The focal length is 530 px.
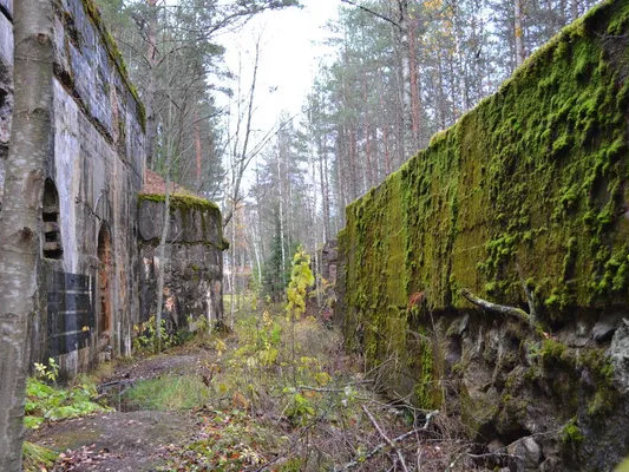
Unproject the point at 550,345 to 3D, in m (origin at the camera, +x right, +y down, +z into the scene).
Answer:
(1.37, 0.63, 3.09)

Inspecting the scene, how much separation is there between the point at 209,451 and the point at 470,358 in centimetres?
221

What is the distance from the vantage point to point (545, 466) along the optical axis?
120 inches

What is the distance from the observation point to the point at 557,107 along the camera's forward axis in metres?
3.17

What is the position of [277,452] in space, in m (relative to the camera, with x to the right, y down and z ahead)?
(-0.28, 1.65, 4.07)

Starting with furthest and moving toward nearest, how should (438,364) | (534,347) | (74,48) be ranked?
(74,48)
(438,364)
(534,347)

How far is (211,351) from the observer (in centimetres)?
1190

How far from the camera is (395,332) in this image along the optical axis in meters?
6.24

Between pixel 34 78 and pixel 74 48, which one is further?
pixel 74 48

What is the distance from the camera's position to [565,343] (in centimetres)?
303

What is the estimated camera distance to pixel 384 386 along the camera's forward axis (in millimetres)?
5882

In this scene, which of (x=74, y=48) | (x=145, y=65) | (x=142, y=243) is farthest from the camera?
(x=145, y=65)

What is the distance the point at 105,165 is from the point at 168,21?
777 cm

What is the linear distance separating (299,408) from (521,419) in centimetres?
162

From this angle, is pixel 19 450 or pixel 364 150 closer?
pixel 19 450

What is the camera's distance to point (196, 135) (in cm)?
2534

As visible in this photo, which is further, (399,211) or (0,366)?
(399,211)

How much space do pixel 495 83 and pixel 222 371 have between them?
2130 cm

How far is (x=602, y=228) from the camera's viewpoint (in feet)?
8.91

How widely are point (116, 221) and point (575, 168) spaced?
9.70 meters

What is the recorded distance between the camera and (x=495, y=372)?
149 inches

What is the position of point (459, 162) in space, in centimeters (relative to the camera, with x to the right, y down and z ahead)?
(126, -64, 464)

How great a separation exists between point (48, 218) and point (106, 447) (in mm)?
4047
